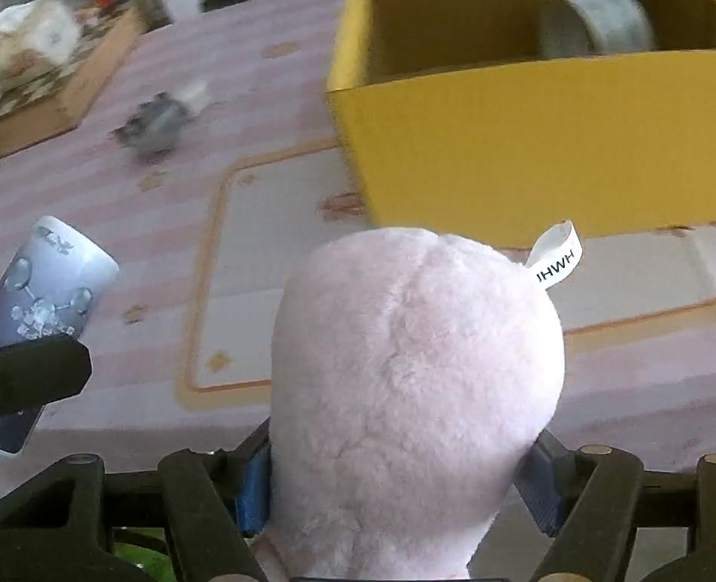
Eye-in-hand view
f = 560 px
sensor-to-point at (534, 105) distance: 233mm
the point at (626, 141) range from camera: 244mm
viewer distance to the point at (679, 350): 247mm
